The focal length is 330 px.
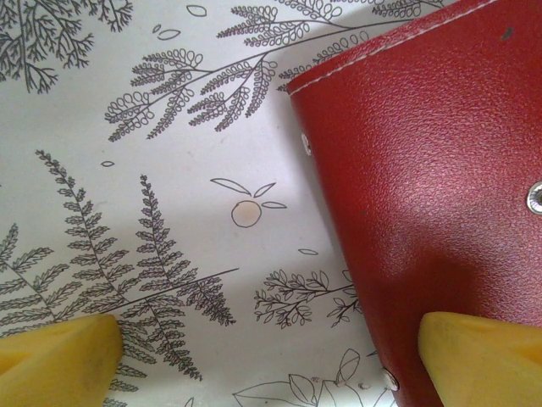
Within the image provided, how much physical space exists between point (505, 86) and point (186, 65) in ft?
0.266

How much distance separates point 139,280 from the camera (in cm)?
9.4

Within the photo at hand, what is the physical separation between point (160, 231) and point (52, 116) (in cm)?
4.3

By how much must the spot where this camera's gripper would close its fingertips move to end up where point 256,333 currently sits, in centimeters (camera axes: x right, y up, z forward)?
(-0.7, -0.4, 0.4)

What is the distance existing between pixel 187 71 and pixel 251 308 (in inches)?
2.76

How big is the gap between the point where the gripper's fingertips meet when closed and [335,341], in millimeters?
20

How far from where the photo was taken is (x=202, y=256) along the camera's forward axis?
9.5cm

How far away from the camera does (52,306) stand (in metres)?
0.092

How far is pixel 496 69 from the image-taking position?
76 mm

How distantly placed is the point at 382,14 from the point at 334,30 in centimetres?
1.5

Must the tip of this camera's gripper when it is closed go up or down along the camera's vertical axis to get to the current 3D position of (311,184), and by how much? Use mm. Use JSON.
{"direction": "up", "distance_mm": 40}

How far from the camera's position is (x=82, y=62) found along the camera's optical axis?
89mm

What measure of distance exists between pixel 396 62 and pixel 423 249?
4.7 centimetres

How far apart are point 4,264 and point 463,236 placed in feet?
0.406

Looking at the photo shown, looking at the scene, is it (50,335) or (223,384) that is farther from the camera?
(223,384)

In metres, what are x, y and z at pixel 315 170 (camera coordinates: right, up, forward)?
(0.011, 0.009, 0.088)

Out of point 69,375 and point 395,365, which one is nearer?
point 69,375

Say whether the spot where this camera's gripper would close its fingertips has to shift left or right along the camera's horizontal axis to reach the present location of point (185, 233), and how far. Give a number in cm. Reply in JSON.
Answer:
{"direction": "left", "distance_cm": 2.7}

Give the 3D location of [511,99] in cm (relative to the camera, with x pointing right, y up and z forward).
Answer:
(5.7, 2.5, 7.8)

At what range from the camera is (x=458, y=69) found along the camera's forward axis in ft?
0.252

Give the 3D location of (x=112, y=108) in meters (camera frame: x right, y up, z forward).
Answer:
(-0.045, 0.026, 0.090)

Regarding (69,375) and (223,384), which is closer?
(69,375)

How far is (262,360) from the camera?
9.9 cm

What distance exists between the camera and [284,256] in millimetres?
97

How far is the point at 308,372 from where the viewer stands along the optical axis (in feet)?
0.329
